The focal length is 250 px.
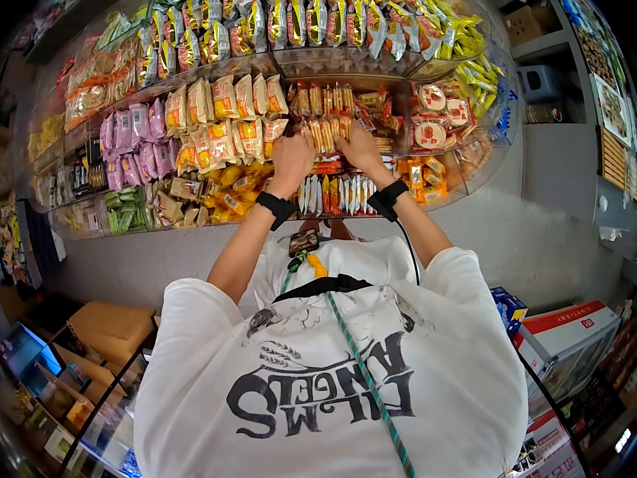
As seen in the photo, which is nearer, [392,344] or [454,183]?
[392,344]

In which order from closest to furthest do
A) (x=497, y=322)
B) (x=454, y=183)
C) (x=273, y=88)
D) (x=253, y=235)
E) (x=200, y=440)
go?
(x=200, y=440)
(x=497, y=322)
(x=253, y=235)
(x=273, y=88)
(x=454, y=183)

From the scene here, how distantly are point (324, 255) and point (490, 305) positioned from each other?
1.088 ft

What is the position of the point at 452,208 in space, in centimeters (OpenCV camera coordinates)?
(93.8, -22.0, 153.4)

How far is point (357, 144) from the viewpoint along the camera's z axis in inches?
17.86

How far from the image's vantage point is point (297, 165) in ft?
1.45

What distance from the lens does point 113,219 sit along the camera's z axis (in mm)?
832

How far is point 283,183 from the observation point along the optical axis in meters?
0.43

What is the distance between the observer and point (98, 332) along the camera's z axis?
1561 millimetres

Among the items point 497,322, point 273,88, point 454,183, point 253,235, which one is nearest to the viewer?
point 497,322

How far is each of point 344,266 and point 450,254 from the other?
0.646 ft

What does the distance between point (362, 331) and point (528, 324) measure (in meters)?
2.12

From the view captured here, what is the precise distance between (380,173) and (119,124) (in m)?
0.62

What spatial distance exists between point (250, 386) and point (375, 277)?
32.7 cm

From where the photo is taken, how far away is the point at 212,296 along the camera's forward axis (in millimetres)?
332

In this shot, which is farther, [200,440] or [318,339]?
[318,339]

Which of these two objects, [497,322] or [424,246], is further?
[424,246]

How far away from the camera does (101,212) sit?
33.88 inches

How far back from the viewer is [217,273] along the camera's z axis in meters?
0.40

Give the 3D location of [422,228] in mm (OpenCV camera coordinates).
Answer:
(190, -21, 422)

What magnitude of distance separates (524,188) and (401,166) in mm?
1559

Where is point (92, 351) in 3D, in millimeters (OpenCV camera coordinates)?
(-2418, 1163, 1562)

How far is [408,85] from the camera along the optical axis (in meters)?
0.51
